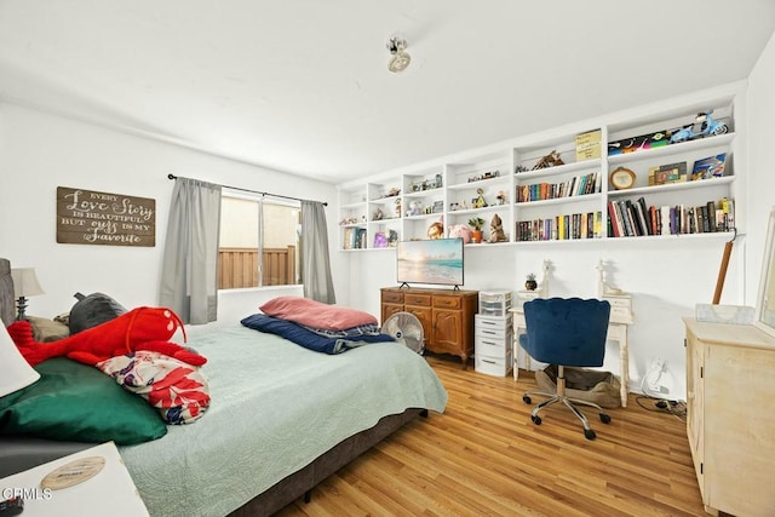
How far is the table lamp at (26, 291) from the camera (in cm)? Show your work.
Opposite edges: (18, 267), (25, 318)
Actual size ≈ 35.8 cm
Size in pixels = √((25 - 18)² + (318 - 267)²) = 51 px
Focal length ≈ 300 px
Distance = focal length · actual size / size in pixels = 300 · 35.8 / 51 = 210.6 cm
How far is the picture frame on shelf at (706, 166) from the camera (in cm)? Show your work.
Opposite edges: (691, 169), (726, 164)
Actual size ≈ 27.0 cm
Size in pixels = √((726 - 691)² + (169 - 164)²) = 35 px
Distance = focal length · actual size / size in pixels = 300 · 27.0 / 35 = 231.4 cm
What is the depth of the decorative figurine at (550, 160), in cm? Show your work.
Opposite edges: (532, 168), (564, 162)
Actual size ≈ 33.2 cm
Size in pixels = √((564 - 532)² + (168 - 162)²) = 33 px
Distance = focal length · actual size / size in pixels = 300 · 33.2 / 33 = 301.8 cm
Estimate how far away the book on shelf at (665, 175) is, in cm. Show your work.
Opposite edges: (648, 177), (687, 170)
Actual size ≈ 32.4 cm
Size in pixels = √((687 - 648)² + (177 - 170)²) = 40 px
Distance = focal length · actual size / size in pixels = 300 · 32.4 / 40 = 243.0 cm
